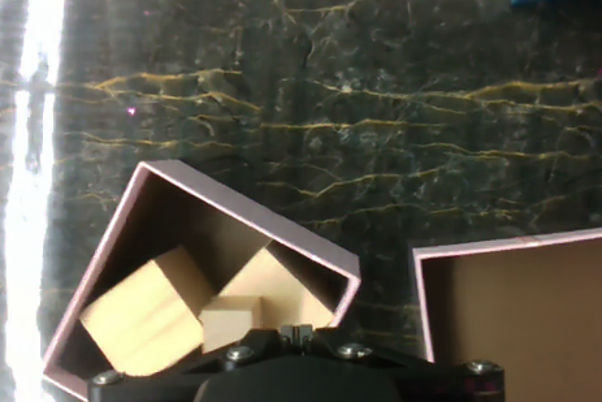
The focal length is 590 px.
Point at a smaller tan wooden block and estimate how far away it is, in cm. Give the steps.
Pixel: (142, 324)
Endpoints: (104, 353), (205, 282)
Size in the image = √((205 - 104)² + (353 - 282)²) = 123 px
Physical size ≈ 7.6 cm
Distance from the camera = focal length · physical size / size in the image = 590 · 7.6 / 123 = 36.5 cm
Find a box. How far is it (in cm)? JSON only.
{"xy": [553, 305], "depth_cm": 40.1}
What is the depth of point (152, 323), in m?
0.362
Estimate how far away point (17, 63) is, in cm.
42.4
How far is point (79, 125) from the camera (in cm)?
42.3
